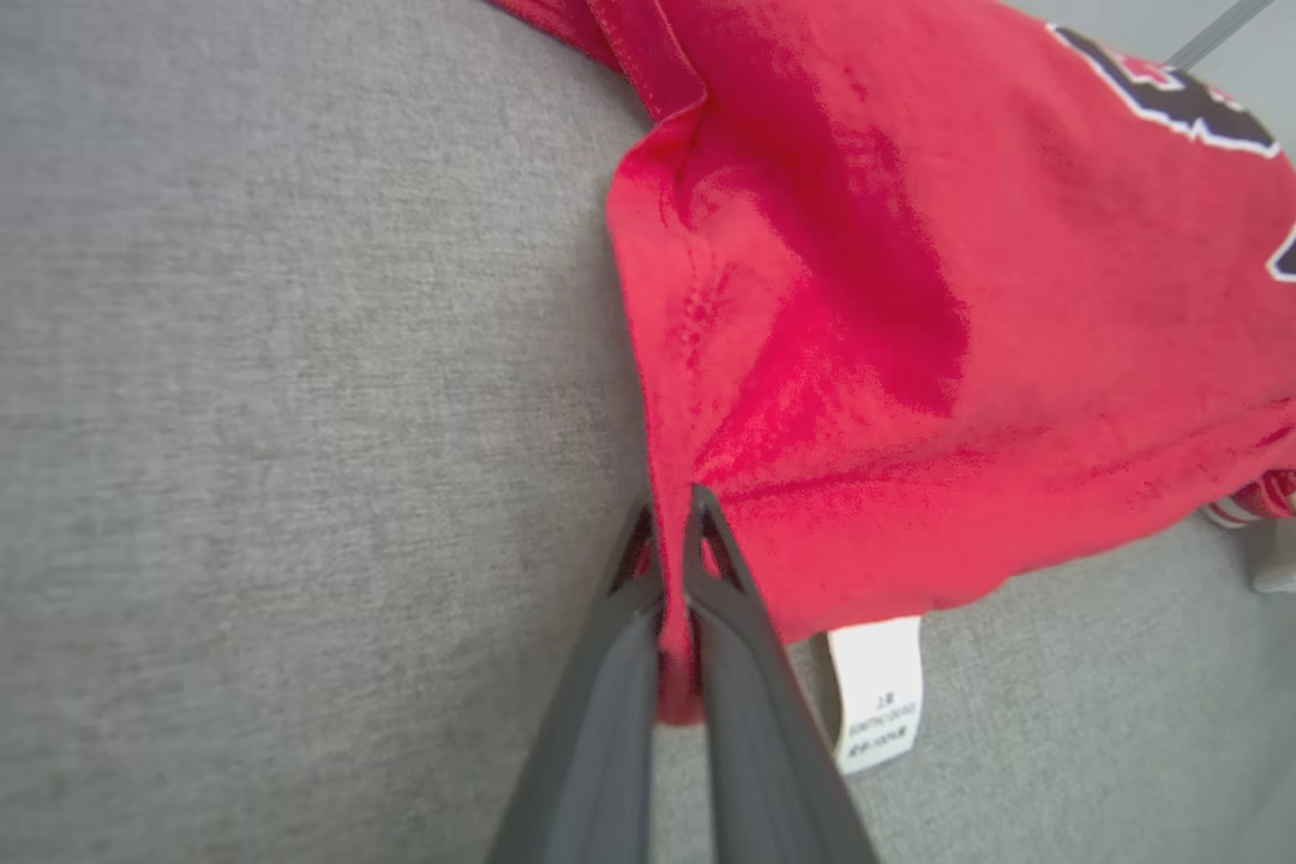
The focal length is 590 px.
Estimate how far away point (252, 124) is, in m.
0.109
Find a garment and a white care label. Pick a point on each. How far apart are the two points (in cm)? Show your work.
Garment: at (982, 271), depth ≈ 13.0 cm
White care label: at (875, 649), depth ≈ 11.9 cm
Difference across the image ≈ 8.4 cm
Depth difference = 13.0 - 11.9 = 1.1 cm
Straight-line distance = √(difference across the image² + depth difference²) = √(8.4² + 1.1²) = 8.5 cm
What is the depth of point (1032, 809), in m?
0.136
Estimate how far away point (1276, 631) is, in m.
0.218
